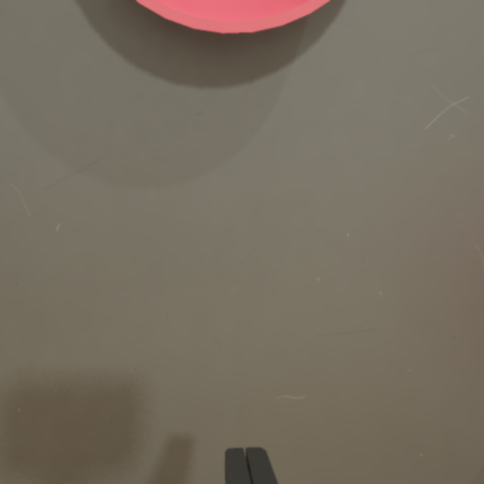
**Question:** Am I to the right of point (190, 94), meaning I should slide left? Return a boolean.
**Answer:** True

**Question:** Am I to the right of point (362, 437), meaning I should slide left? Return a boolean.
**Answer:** False

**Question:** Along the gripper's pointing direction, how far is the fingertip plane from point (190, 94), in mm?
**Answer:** Around 75 millimeters forward.

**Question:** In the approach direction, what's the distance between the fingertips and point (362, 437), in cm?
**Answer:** 7.3 centimeters forward.

